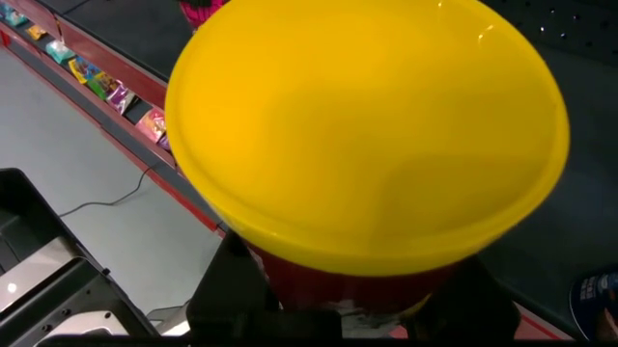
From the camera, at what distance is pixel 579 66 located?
0.338 m

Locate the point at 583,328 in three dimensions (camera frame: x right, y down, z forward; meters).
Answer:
(0.183, 0.102, 0.208)

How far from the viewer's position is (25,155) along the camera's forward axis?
157.1 centimetres

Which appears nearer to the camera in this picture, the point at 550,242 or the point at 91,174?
the point at 550,242

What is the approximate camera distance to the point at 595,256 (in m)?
0.234

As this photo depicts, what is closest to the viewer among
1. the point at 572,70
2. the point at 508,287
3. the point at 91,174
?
the point at 508,287

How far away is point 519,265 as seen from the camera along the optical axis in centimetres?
23.5

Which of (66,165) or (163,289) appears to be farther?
(66,165)

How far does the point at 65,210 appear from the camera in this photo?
4.597 feet

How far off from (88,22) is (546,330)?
673 millimetres

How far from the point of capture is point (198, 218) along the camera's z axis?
1.247 m

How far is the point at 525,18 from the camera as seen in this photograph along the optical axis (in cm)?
35.6

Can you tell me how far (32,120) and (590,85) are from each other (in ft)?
7.237

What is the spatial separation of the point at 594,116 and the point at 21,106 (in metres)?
2.343

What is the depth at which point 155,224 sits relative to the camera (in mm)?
1312

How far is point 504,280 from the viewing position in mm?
231

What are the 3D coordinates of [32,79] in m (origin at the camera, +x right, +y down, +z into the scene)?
(-1.572, -0.544, 1.811)

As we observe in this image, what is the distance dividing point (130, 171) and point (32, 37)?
0.619 meters

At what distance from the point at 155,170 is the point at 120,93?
45.0 cm

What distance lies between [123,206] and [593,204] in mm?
1527

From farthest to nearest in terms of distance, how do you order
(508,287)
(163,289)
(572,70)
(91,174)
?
(91,174), (163,289), (572,70), (508,287)

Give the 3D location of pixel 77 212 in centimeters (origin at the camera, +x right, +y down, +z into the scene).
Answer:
(-101.7, 17.2, 140.3)

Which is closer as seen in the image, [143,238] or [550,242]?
[550,242]
